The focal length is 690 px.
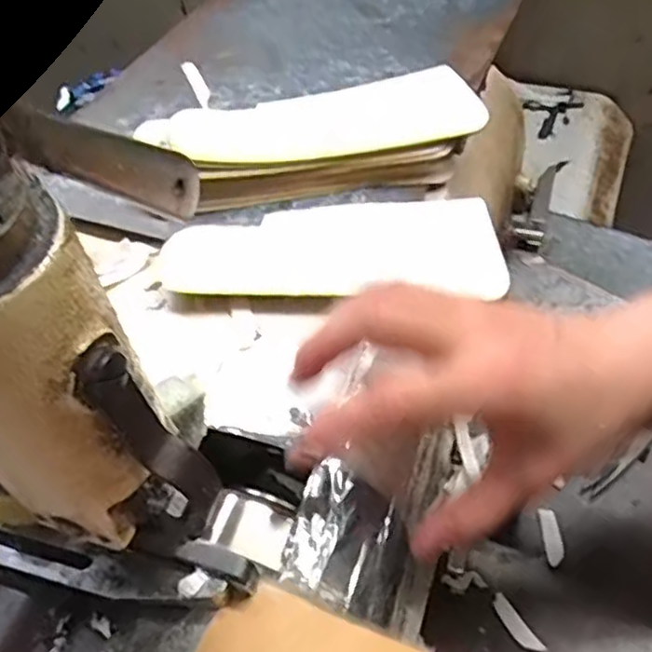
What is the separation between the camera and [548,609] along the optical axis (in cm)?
38.1

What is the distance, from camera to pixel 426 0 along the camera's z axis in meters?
0.549

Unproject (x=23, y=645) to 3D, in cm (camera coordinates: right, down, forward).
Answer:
(-11.3, 12.0, 25.9)

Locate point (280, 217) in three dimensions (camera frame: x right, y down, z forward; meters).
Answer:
(-0.025, -0.060, 0.381)

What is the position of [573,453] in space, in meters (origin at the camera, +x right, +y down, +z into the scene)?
(0.094, 0.048, 0.264)

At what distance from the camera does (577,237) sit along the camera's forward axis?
0.546 meters

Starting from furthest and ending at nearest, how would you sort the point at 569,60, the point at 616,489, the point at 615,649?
the point at 569,60
the point at 616,489
the point at 615,649

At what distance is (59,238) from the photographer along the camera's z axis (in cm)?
15.2

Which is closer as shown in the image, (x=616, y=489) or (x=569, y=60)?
(x=616, y=489)

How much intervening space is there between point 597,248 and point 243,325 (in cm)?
32.1

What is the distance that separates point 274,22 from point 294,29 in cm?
2.0

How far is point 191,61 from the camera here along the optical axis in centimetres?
50.6

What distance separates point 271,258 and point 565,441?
17.5 cm

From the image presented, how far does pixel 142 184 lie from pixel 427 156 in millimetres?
214

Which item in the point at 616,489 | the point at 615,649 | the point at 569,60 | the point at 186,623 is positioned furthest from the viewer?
the point at 569,60

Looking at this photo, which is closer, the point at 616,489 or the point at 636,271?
the point at 616,489

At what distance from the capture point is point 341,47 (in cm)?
50.8

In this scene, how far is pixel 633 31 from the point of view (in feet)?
2.119

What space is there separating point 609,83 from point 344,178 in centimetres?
46.1

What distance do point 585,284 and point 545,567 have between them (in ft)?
0.722

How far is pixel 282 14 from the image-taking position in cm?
54.8

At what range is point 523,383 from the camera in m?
0.253

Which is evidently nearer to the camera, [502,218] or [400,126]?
[400,126]
